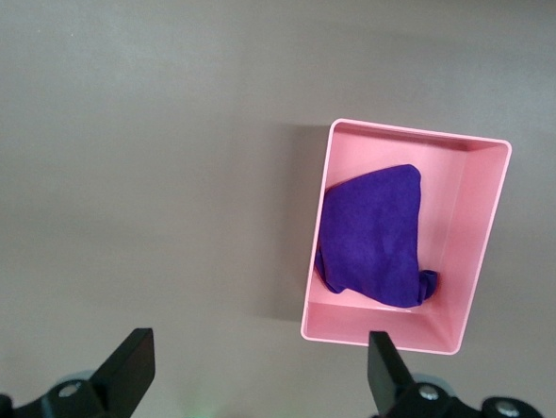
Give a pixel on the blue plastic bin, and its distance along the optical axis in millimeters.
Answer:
I don't see any blue plastic bin in this image.
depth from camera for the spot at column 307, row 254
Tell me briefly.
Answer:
That's 614 mm.
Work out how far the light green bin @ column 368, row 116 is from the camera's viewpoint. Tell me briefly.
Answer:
No light green bin in view, so I can't say.
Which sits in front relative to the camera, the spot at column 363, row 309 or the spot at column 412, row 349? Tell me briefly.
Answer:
The closer one is the spot at column 412, row 349.
